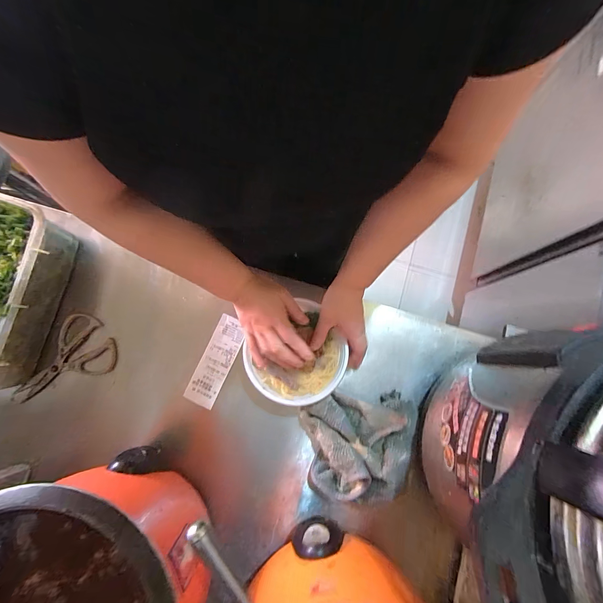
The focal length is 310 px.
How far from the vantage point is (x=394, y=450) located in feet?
1.550

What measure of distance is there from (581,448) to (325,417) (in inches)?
12.24

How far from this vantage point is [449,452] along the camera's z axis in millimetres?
379

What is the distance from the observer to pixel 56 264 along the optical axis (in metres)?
0.516

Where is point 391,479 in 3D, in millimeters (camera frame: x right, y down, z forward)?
(132, 259, 449)

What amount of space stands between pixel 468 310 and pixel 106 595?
1.076 metres

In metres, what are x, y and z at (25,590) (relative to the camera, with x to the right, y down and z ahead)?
(-0.289, 0.303, 0.322)

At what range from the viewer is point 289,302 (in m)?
0.464

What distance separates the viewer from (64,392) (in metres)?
0.543

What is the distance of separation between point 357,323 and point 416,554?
0.373 meters

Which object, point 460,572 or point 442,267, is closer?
point 460,572

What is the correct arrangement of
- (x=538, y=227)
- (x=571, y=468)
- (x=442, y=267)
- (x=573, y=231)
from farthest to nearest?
(x=442, y=267) → (x=538, y=227) → (x=573, y=231) → (x=571, y=468)

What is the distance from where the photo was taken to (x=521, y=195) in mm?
944

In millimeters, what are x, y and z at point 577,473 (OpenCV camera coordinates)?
(201, 125, 224)

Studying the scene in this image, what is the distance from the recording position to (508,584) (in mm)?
233

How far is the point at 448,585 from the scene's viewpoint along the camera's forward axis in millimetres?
463

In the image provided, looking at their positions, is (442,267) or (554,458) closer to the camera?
(554,458)

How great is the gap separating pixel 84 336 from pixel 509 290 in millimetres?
1018

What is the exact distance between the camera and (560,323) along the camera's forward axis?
0.659 metres

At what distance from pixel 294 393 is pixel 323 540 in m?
0.190

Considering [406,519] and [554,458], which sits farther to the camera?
[406,519]

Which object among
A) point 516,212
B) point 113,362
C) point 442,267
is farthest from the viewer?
point 442,267

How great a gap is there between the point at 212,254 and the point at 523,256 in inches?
34.30
